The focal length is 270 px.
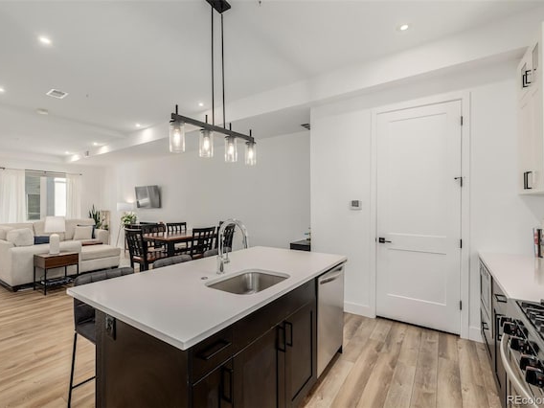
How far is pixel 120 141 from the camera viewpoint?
19.9ft

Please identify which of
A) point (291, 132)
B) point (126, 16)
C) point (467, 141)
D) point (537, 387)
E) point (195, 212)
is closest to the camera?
point (537, 387)

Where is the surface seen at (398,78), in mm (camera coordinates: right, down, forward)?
(1301, -1298, 2868)

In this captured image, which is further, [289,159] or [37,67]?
[289,159]

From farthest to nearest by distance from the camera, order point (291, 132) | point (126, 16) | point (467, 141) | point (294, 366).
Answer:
point (291, 132), point (467, 141), point (126, 16), point (294, 366)

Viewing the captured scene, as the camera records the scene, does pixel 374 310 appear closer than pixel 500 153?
No

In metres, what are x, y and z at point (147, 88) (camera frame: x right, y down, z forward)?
(-1.69, -1.56, 3.63)

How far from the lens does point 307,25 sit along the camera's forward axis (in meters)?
2.43

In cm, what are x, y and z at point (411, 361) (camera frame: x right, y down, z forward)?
(117, 133, 236)

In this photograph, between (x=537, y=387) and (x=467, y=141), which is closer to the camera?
(x=537, y=387)

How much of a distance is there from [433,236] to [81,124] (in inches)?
235

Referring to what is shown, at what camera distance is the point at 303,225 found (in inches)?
188

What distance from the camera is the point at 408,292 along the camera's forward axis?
3.04 meters

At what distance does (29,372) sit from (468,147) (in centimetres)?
433

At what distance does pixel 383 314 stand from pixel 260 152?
11.3ft

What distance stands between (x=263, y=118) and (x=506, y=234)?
122 inches

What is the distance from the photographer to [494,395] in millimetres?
1951

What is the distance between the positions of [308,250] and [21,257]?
14.4 feet

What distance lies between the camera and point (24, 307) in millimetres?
3459

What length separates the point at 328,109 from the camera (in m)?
3.49

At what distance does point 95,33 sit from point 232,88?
1.65 meters

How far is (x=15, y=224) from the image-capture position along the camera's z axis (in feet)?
19.0

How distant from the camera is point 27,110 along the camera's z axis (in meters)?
4.27
